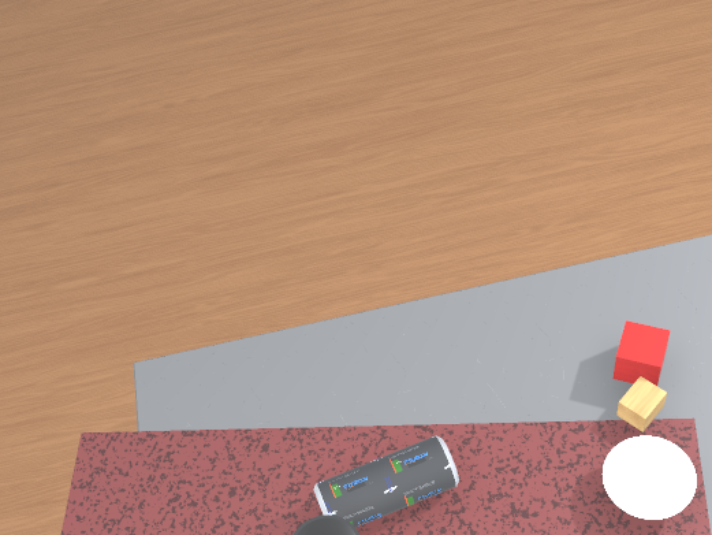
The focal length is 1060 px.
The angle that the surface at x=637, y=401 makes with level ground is 0 degrees.
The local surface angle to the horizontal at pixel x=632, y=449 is 48 degrees.
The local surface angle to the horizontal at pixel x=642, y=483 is 0 degrees.
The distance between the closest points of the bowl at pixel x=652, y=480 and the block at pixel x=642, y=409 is 0.7 inches.
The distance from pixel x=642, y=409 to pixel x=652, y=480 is 2.7 inches.
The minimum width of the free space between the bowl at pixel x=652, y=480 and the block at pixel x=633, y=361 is 2.7 inches.
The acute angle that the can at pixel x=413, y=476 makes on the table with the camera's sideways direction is 21 degrees.
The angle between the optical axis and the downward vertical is 37 degrees.
